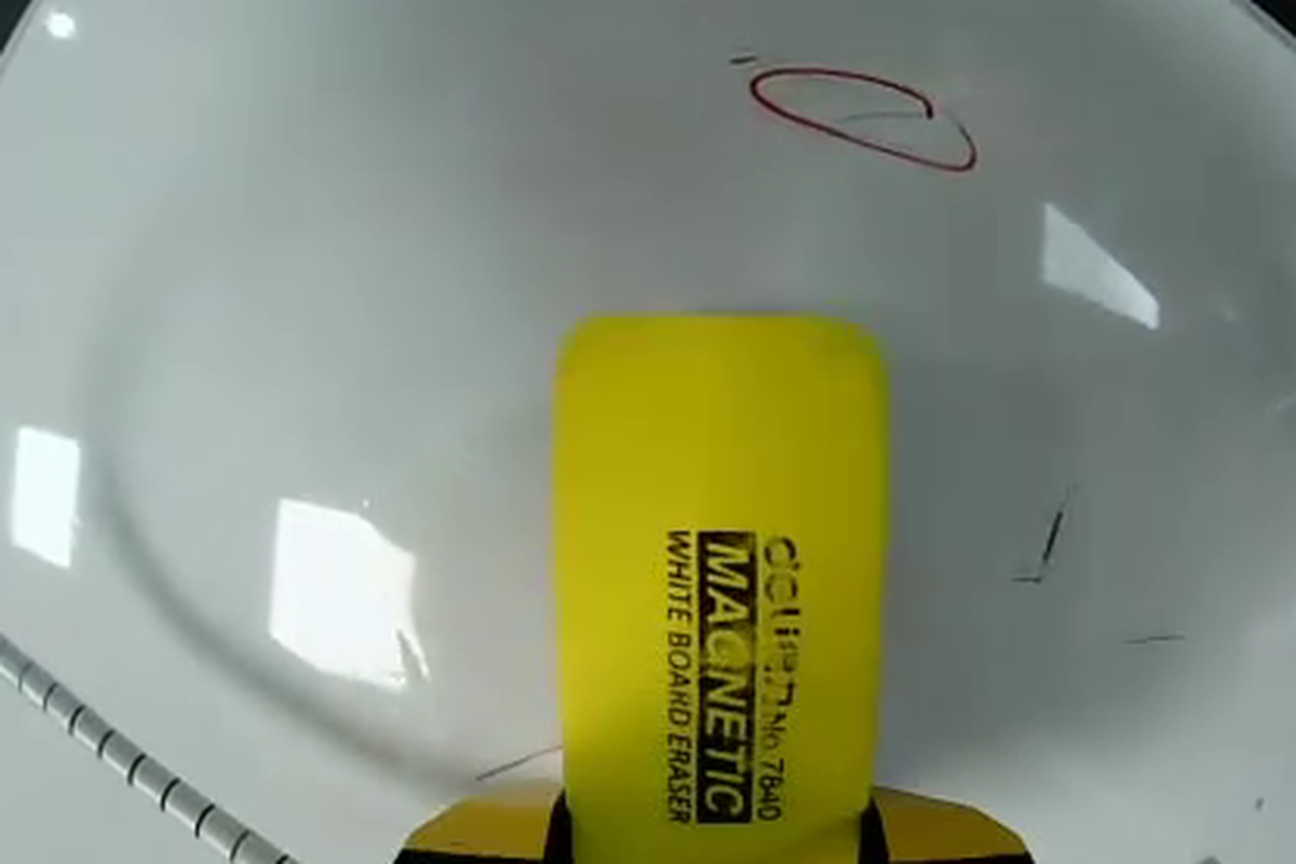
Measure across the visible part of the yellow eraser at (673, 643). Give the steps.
True span ≈ 4.4 cm
Edges: (560, 643), (877, 643)
Span in pixels = 877 - 560 = 317 px
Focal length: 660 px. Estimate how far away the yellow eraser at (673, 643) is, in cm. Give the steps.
Depth = focal length × true span / span in pixels = 660 × 4.4 / 317 = 9.2 cm
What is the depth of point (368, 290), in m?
0.12
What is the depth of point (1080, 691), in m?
0.14
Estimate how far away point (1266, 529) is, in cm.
14.3
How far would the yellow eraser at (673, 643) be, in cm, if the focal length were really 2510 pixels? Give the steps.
Depth = focal length × true span / span in pixels = 2510 × 4.4 / 317 = 34.8 cm
